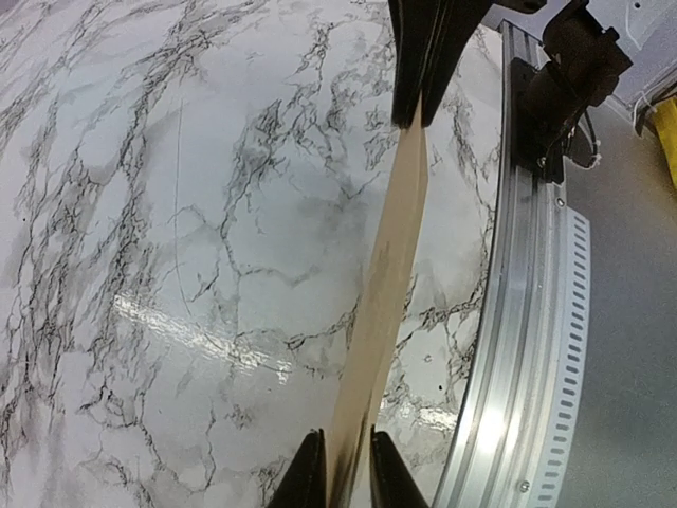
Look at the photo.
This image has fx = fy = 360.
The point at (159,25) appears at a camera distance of 292 mm.
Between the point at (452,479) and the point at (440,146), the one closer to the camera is the point at (452,479).
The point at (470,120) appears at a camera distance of 330 mm.
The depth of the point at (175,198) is 240 mm.
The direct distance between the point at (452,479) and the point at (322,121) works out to 303 mm.
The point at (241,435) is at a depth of 201 mm.
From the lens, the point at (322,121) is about 288 mm away.
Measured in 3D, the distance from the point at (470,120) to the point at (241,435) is 344 mm.
